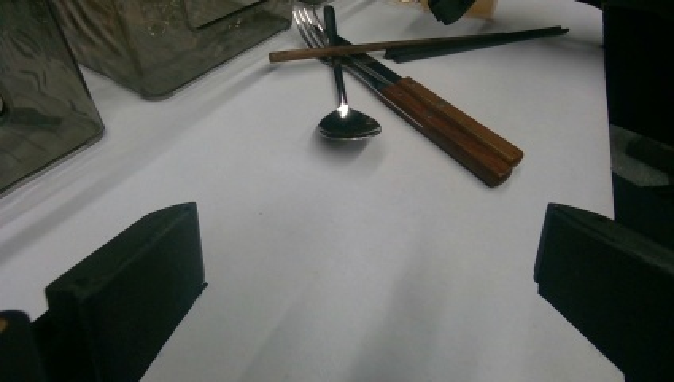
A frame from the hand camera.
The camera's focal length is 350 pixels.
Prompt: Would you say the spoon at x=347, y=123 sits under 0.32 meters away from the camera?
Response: yes

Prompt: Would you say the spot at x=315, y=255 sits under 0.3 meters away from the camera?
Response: yes

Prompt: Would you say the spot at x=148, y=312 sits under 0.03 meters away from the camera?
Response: no

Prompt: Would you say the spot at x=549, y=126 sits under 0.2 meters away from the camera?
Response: no

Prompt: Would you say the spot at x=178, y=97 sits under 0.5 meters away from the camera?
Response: yes

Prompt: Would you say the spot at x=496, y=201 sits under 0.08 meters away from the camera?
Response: no

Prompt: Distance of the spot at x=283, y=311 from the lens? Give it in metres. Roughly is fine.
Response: 0.13 meters

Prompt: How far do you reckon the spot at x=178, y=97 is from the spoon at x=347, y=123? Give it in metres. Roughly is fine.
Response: 0.10 meters

